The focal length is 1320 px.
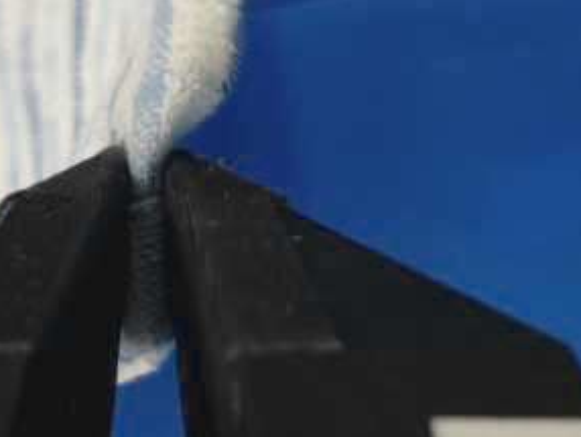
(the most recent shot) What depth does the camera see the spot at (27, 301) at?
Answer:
around 9.5 cm
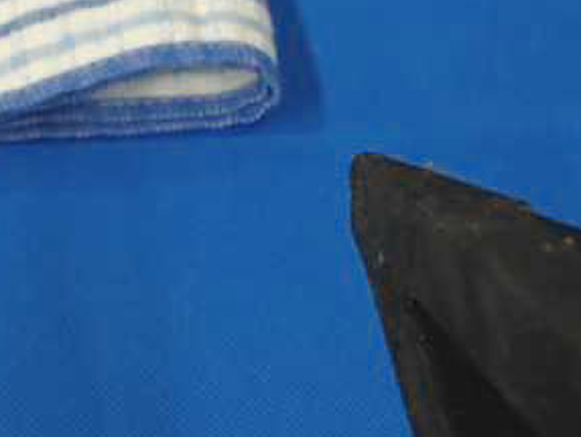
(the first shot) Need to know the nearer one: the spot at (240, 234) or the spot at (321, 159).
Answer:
the spot at (240, 234)
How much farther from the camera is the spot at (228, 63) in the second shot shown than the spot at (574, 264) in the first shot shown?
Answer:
5.7 cm
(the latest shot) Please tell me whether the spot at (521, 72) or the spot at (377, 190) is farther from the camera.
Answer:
the spot at (521, 72)
